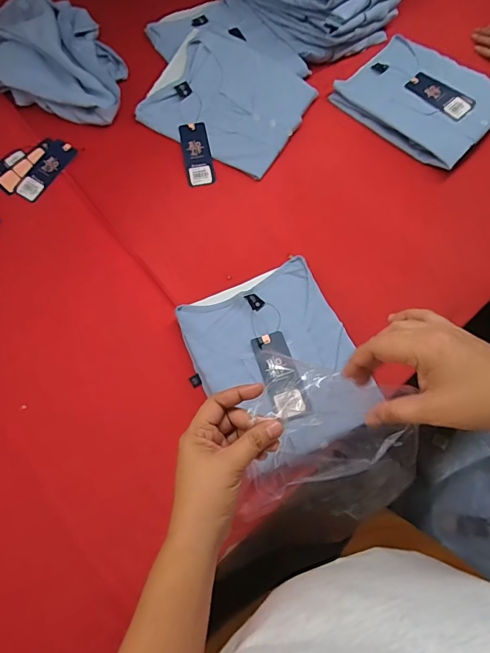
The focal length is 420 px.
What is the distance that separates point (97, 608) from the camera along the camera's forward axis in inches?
19.74

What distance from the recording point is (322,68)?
2.602ft

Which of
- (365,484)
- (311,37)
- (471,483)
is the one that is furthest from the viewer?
(471,483)

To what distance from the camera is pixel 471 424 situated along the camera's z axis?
33.1 cm

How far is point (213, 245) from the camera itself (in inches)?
26.75

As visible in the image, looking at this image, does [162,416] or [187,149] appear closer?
[162,416]

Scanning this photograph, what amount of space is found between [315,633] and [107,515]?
32.8 centimetres

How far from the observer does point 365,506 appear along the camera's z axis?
1.641ft

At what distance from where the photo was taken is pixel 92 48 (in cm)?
76.2

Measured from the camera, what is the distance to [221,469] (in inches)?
14.61

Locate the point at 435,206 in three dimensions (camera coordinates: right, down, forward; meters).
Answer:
(0.329, -0.208, 0.724)

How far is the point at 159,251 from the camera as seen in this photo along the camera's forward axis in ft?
2.179

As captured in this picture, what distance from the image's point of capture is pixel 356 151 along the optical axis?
0.727 metres

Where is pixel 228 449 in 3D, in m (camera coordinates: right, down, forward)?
(-0.015, 0.112, 0.383)

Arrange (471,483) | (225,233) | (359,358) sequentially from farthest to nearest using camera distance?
(471,483)
(225,233)
(359,358)

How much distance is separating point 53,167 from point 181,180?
217 millimetres

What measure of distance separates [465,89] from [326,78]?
0.244 metres

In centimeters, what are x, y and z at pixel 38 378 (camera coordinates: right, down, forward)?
(-29.9, 7.5, 60.5)

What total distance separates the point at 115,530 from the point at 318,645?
0.327 m

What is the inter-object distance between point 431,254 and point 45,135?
0.699 metres

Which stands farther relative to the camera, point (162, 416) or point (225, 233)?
point (225, 233)

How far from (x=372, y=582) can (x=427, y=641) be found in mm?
101
